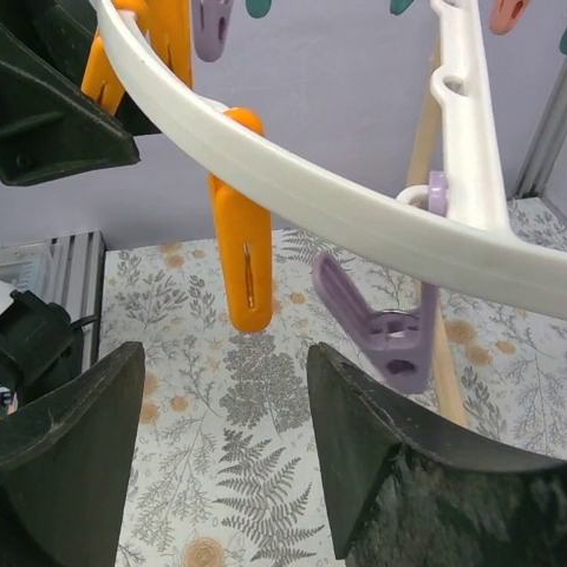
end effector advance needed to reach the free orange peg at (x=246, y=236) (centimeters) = 2.0
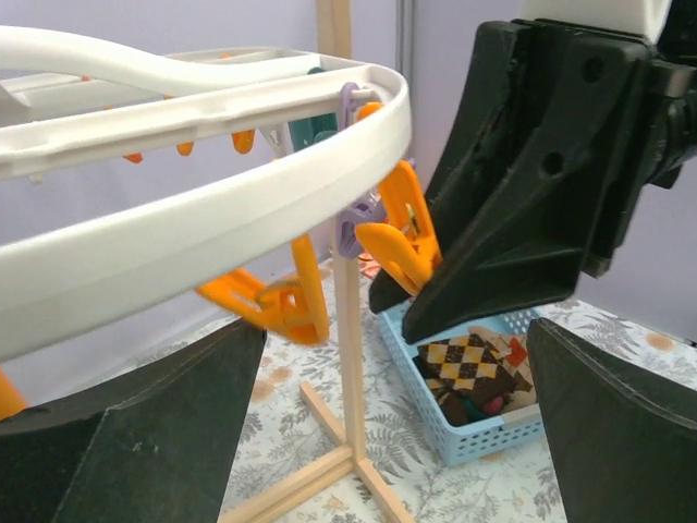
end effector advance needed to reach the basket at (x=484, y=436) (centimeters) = 11.2
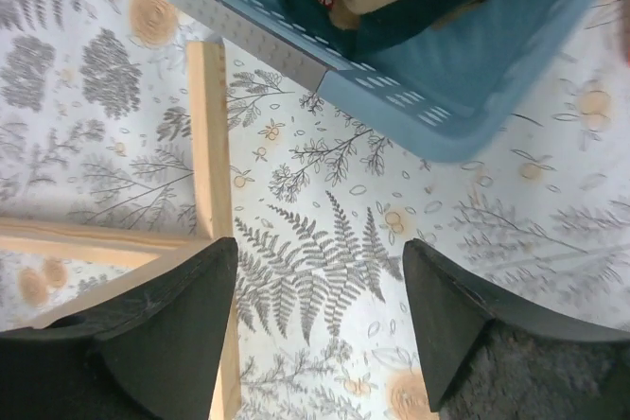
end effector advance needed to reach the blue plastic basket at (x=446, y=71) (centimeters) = 10.6
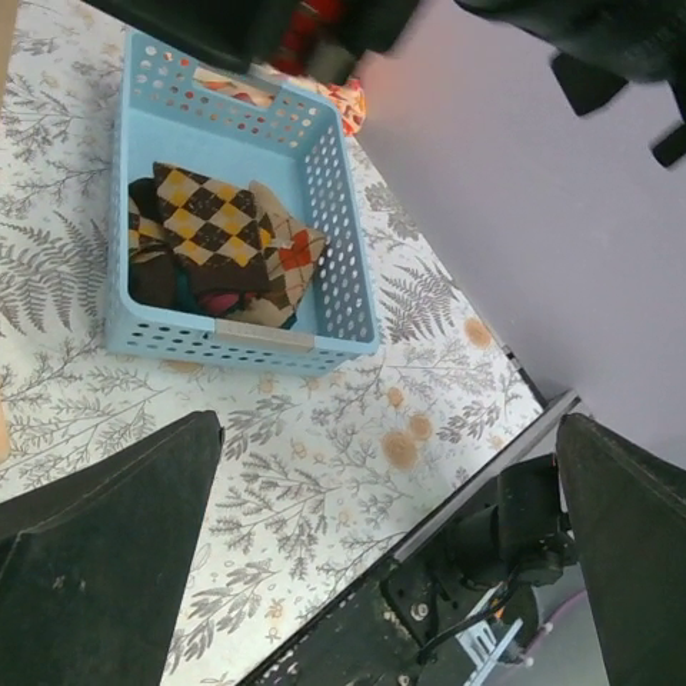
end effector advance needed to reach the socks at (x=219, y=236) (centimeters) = 31.3
